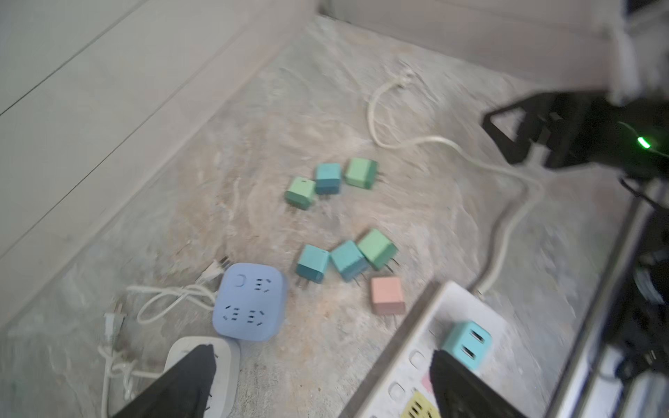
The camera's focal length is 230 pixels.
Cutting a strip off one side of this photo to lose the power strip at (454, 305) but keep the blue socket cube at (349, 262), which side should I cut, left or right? Right
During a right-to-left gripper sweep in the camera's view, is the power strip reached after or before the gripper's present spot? Before
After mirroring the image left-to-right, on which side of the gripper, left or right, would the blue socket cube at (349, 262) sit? Left
